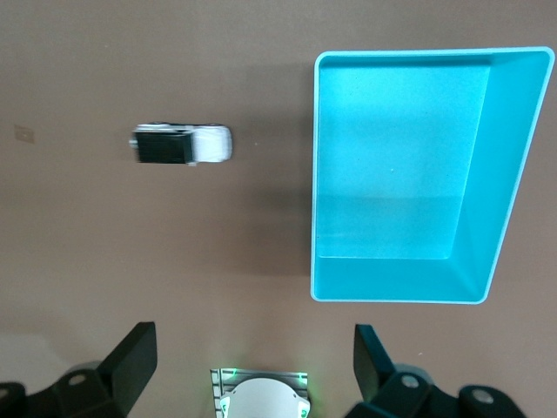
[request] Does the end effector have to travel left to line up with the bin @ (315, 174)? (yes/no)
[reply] No.
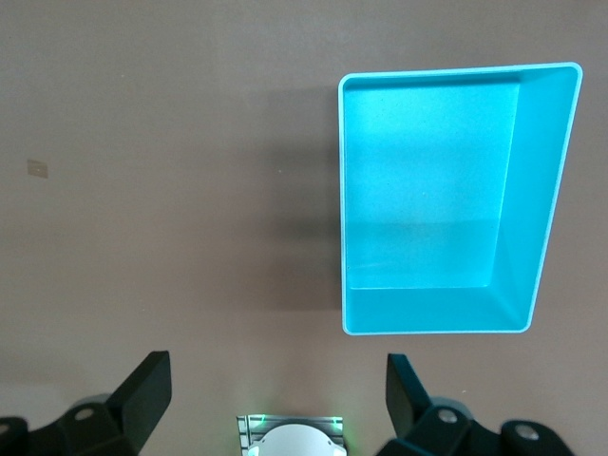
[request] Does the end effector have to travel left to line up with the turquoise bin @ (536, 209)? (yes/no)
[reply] No.
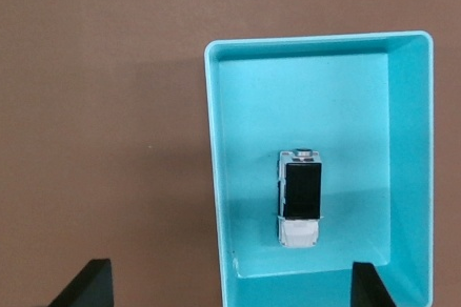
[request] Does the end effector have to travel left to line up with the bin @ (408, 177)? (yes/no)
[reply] No.
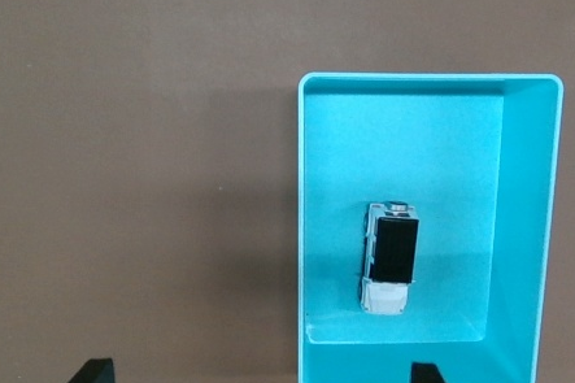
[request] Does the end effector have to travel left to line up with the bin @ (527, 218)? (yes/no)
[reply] No.
